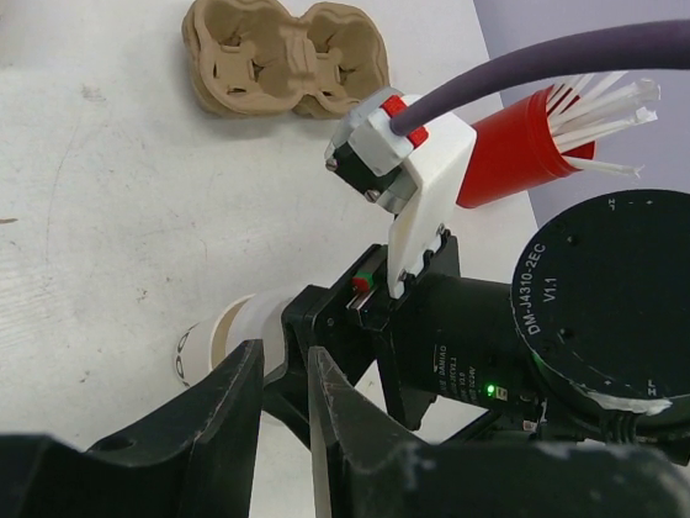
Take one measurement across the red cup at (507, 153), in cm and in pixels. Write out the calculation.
True span ≈ 9.7 cm
Edge pixels: (494, 114), (520, 190)
Span in the image = √((520 - 494)² + (190 - 114)²) = 80 px
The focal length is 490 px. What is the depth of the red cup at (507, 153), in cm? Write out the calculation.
Depth = focal length · true span / span in the image = 490 · 9.7 / 80 = 59.4 cm
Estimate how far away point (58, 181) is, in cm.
38.1
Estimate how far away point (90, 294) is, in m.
0.384
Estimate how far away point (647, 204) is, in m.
0.127
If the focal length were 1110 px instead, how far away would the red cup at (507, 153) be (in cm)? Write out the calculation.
Depth = focal length · true span / span in the image = 1110 · 9.7 / 80 = 134.6 cm
